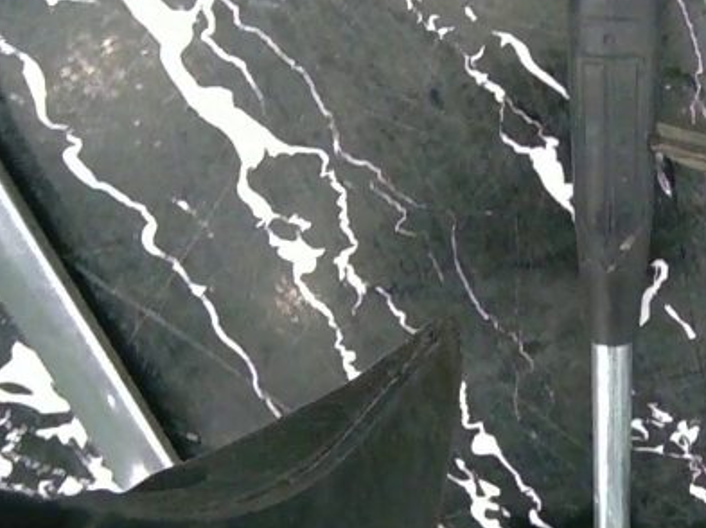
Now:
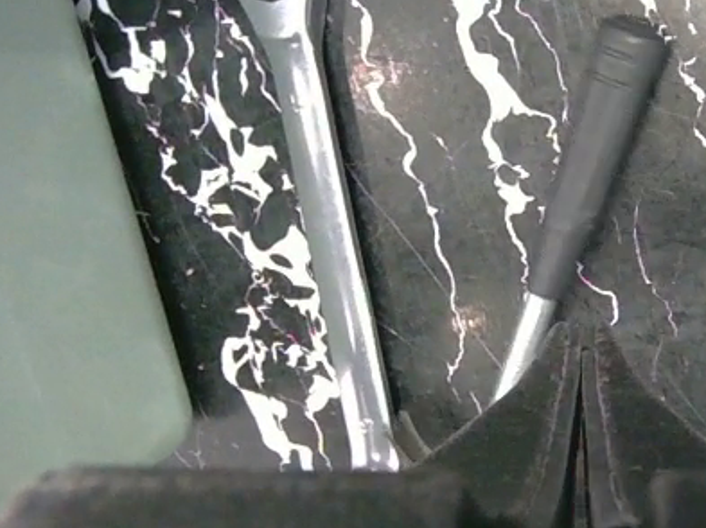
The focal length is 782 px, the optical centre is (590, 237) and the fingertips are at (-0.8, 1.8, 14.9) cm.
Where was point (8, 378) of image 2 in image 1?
out of view
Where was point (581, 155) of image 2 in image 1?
[369, 190]
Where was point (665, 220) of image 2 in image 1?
[489, 244]
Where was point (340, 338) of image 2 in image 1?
[124, 460]
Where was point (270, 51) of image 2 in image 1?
out of view
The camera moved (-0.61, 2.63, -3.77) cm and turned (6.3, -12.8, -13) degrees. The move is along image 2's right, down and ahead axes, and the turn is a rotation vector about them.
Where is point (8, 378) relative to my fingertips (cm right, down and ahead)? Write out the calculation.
Match in image 1: out of view, so can't triangulate
Depth ≈ 22.2 cm
Right of the camera ≈ -16.8 cm
Down from the camera ≈ 4.0 cm
From the fingertips = (right, down, depth) - fingertips = (-16.8, 4.0, 22.2) - (-0.8, 1.8, 14.9) = (-16.0, 2.2, 7.3) cm
Would closing now pinch that exact spot? no
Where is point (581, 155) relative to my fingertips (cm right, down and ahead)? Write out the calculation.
Match in image 1: (369, 190)
Lens distortion: small
With the camera's turn undone = (369, 190) rotated by (-6.3, 12.8, 13) degrees = (554, 249)
Disparity in y = 249 - 155 = 94 px
Pixels from centre = 249 - 237 = 12 px
Depth = (focal length * move down - pixels from centre * move ahead) / disparity = (782 * 2.63 - 12 * (-3.77)) / 94 = (2056.66 - (-45.24)) / 94 = 2101.9 / 94 = 22.4 cm
Right of the camera = (x - centre x) * depth / focal length = (581 - 590) * 22.4 / 782 = -0.3 cm
Down from the camera = (y - centre y) * depth / focal length = (155 - 237) * 22.4 / 782 = -2.3 cm
From the fingertips = (right, down, depth) - fingertips = (-0.3, -2.3, 22.4) - (-0.8, 1.8, 14.9) = (0.5, -4.1, 7.5) cm
Would closing now pinch that exact spot? no
